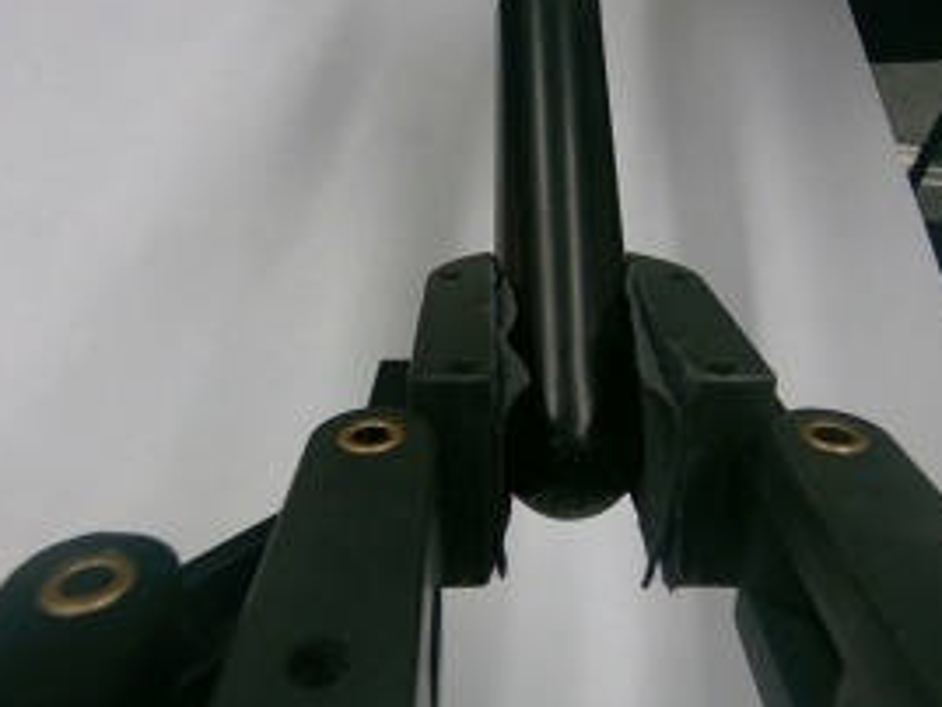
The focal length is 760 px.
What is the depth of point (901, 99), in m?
1.338
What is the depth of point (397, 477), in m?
0.070
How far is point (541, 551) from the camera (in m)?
0.166
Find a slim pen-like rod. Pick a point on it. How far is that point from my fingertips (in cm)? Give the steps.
Where the fingertips would meet: at (572, 363), depth: about 11.2 cm
Slim pen-like rod: at (558, 225), depth: about 10.7 cm
Forward = object depth - fingertip depth = 10.7 - 11.2 = -0.5 cm
Right of the fingertips: about -0.2 cm
Down from the fingertips: about -2.0 cm
Distance = sqrt(forward^2 + right^2 + down^2) = sqrt((-0.5)^2 + (-0.2)^2 + (-2.0)^2) = 2.1 cm
